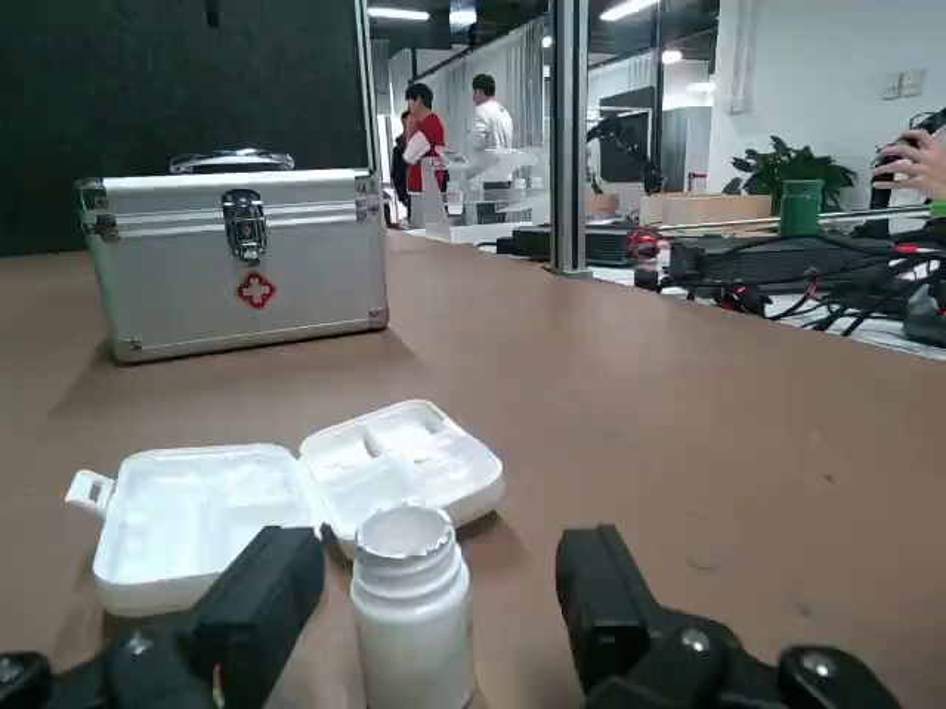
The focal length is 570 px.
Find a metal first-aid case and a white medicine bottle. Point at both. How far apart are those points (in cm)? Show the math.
Metal first-aid case: at (237, 268), depth ≈ 51.0 cm
White medicine bottle: at (411, 600), depth ≈ 14.4 cm
Offset across the image ≈ 24.5 cm
Depth offset = 51.0 − 14.4 = 36.6 cm
Total distance = √(offset across the image² + depth offset²) = √(24.5² + 36.6²) = 44.0 cm
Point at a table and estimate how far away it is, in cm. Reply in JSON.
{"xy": [708, 445], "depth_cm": 31.3}
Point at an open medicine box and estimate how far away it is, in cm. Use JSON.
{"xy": [281, 495], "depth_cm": 25.5}
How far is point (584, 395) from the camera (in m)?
0.392
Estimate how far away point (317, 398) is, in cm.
41.1
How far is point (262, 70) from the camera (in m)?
1.671
